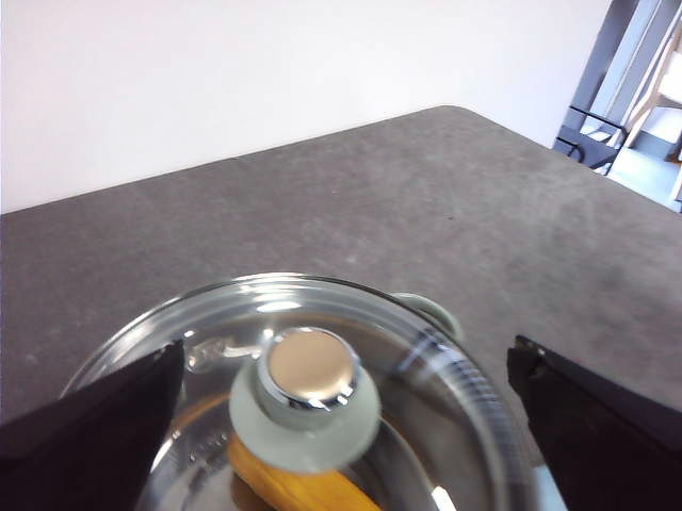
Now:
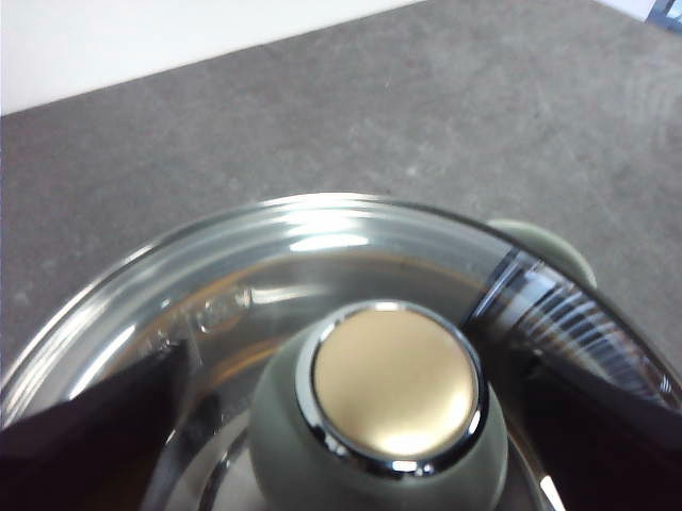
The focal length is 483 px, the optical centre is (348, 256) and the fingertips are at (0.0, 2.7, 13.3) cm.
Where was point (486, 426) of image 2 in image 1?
[359, 388]
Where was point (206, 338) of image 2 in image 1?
[191, 374]
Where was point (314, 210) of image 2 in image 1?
[272, 283]
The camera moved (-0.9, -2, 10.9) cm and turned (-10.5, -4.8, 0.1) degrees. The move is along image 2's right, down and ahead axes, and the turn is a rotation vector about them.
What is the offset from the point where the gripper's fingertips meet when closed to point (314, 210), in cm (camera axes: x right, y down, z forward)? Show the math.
Same point in image 1: (272, 283)
Lens distortion: small, but there's too little parallax to triangulate reliably
Estimated depth ≈ 22.6 cm
Right of the camera = (x - centre x) × depth / focal length = (314 - 348) × 22.6 / 483 = -1.6 cm
Down from the camera = (y - centre y) × depth / focal length = (210 - 256) × 22.6 / 483 = -2.2 cm
From the fingertips = (right, down, depth) - fingertips = (-1.6, -2.2, 22.6) - (0.0, 2.7, 13.3) = (-1.6, -4.9, 9.3) cm
Would closing now pinch that exact spot? no
